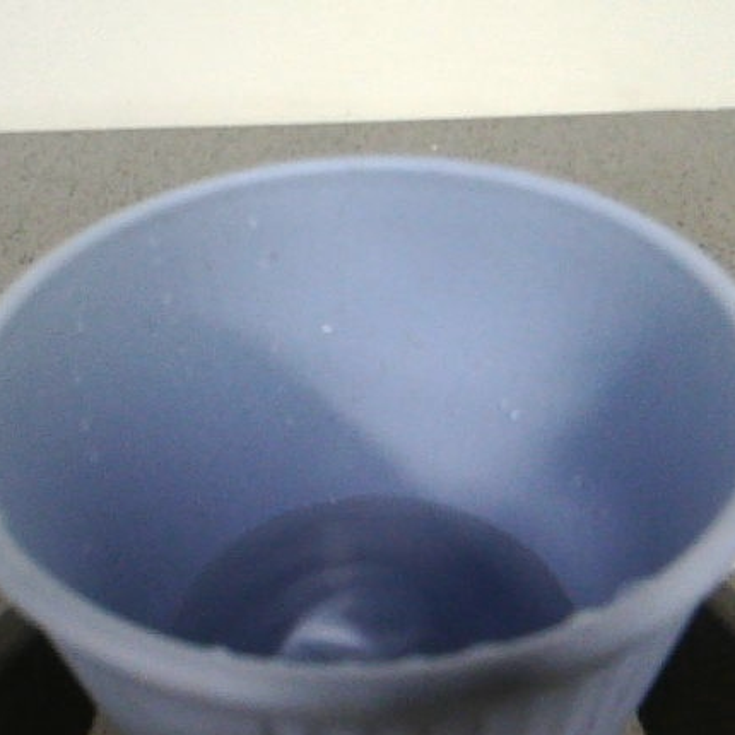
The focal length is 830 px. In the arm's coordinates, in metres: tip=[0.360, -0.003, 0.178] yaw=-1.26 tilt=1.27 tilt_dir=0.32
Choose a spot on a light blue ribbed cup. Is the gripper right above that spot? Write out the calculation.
Light blue ribbed cup: pixel (481, 341)
Where the gripper would land: (382, 685)
Offset right in the image ≈ 0.017 m
Offset up in the image ≈ 0.028 m
Image right, in the arm's axes = (cos(yaw), sin(yaw)) = (cos(-1.26), sin(-1.26)) = (0.306, -0.952)
Image up, in the arm's axes = (-sin(yaw), cos(yaw)) = (0.952, 0.306)
Move = offset right * image right + offset up * image up = 0.017 * (0.306, -0.952) + 0.028 * (0.952, 0.306) = (0.032, -0.008) m
Goal = tip + move = (0.360, -0.003) + (0.032, -0.008) = (0.392, -0.011) m
Distance to move = sqrt(0.032^2 + (-0.008)^2) = 0.033 m
Lined up (within 0.02 m)? 0.033 >= 0.02, so no
